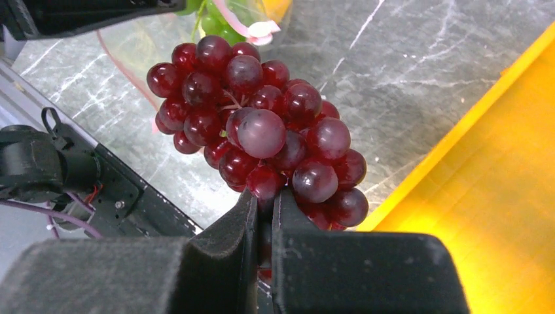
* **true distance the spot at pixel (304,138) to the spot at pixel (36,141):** 14.8 inches.
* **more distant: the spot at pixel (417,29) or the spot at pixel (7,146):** The spot at pixel (417,29).
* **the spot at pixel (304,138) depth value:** 5.3 inches.
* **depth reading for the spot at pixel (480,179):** 13.7 inches.
